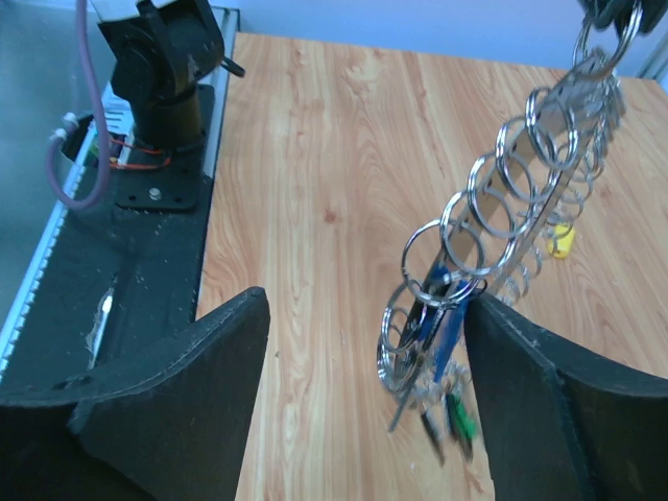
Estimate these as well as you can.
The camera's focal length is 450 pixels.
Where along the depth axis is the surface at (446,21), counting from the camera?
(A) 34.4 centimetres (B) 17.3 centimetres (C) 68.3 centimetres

(C) 68.3 centimetres

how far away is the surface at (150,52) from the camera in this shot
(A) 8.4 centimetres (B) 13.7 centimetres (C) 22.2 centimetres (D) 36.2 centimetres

(D) 36.2 centimetres

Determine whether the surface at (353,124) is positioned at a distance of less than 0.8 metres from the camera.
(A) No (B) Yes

(B) Yes

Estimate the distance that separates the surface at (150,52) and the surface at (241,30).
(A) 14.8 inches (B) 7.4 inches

(A) 14.8 inches

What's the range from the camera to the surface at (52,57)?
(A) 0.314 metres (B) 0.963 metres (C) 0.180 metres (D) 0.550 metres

(D) 0.550 metres

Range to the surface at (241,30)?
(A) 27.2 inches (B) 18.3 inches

(A) 27.2 inches

